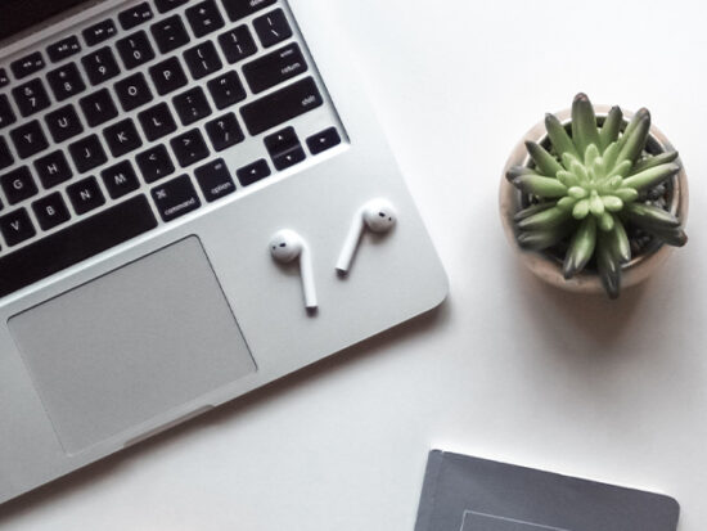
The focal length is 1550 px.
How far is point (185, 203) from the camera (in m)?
0.77
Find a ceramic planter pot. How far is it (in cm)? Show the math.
Location: (552, 262)
Opposite edges: (500, 211), (685, 221)
Size in the image = √((685 - 500)² + (221 - 211)²) = 185 px
Physical size ≈ 8.8 cm
Distance from the camera = focal length · physical size / size in the image = 1550 · 8.8 / 185 = 73.7 cm
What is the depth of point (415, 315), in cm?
78.2
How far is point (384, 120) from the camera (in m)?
0.80
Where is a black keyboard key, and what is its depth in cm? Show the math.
Location: (282, 106)
Opposite edges: (246, 122), (318, 89)
Size in the image = √((318 - 246)² + (122 - 89)²) = 79 px
Physical size ≈ 3.9 cm
Distance from the camera = focal length · physical size / size in the image = 1550 · 3.9 / 79 = 76.5 cm
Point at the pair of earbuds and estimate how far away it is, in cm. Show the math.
Location: (301, 252)
Opposite edges: (280, 262), (395, 211)
Size in the image = √((395 - 280)² + (262 - 211)²) = 126 px
Physical size ≈ 6.3 cm
Distance from the camera = focal length · physical size / size in the image = 1550 · 6.3 / 126 = 77.5 cm
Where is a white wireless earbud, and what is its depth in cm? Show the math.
Location: (292, 252)
Opposite edges: (280, 230), (315, 307)
Size in the image = √((315 - 280)² + (307 - 230)²) = 85 px
Physical size ≈ 4.2 cm
Distance from the camera = focal length · physical size / size in the image = 1550 · 4.2 / 85 = 76.6 cm
